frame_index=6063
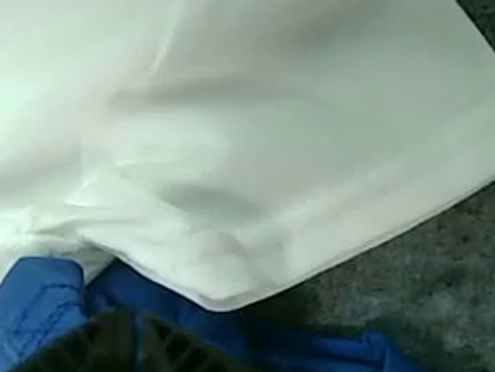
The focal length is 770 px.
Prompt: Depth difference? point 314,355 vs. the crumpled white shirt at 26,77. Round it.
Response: approximately 3 cm

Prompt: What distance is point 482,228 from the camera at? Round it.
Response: approximately 20 cm

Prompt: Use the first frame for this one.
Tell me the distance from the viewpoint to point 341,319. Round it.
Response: approximately 21 cm

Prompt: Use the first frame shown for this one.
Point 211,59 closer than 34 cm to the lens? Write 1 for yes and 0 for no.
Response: 1

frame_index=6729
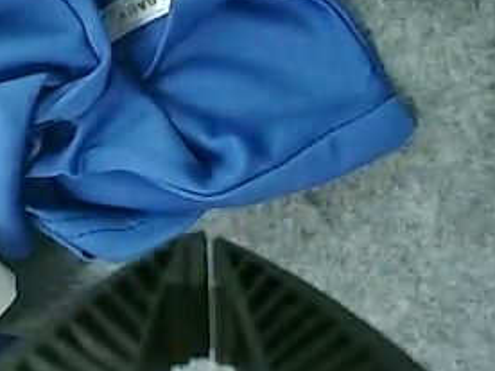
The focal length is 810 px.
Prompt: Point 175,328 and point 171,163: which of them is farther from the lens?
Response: point 171,163

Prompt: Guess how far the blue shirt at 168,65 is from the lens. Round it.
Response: approximately 23 cm

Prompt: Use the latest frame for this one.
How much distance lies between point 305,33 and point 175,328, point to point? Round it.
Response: approximately 12 cm

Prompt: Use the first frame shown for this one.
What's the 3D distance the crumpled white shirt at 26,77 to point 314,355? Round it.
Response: approximately 10 cm

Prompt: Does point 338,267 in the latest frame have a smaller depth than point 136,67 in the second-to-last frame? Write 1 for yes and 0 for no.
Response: 0

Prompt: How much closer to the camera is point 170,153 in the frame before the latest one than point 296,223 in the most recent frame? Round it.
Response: 7 cm

